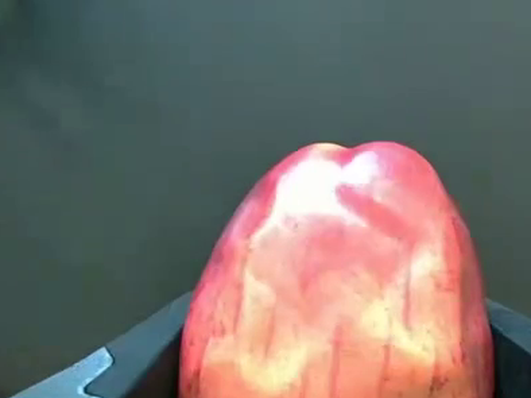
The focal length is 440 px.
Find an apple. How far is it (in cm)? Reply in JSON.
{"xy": [334, 383], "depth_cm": 7.4}
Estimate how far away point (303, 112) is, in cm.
19.2
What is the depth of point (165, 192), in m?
0.19
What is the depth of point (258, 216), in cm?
8.9
